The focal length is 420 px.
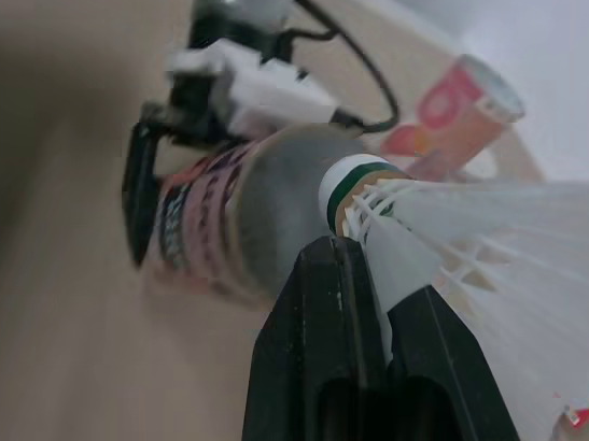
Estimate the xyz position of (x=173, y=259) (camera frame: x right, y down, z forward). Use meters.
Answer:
(-0.052, 0.017, 0.184)

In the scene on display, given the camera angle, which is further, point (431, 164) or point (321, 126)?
point (431, 164)

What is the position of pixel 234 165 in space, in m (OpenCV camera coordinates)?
(-0.019, -0.018, 0.135)

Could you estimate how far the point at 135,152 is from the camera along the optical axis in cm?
22.1

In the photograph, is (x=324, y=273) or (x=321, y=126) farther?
(x=321, y=126)

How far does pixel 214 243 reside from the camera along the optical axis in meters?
0.141

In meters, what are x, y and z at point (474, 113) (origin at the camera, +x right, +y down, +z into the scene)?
(0.139, -0.083, 0.318)

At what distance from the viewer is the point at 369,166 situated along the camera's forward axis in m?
0.110

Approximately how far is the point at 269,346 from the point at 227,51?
163 mm

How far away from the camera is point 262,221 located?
121 millimetres

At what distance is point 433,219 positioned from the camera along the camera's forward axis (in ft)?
0.292

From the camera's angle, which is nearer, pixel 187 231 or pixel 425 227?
pixel 425 227

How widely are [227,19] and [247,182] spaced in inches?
5.71

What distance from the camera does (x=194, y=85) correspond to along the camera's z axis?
0.220 meters

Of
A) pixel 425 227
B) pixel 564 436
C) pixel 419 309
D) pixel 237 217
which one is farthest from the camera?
pixel 564 436

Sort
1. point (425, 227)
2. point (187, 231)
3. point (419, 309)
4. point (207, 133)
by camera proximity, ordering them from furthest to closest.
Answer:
point (207, 133) → point (187, 231) → point (425, 227) → point (419, 309)

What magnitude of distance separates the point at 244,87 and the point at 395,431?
14.0cm

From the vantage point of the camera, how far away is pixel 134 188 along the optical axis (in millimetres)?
221

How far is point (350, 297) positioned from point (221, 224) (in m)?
0.075

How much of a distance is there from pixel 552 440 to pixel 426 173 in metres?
0.240

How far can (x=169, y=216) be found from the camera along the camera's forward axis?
0.629 ft

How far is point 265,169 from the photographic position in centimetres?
12.3

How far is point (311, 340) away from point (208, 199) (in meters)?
0.097
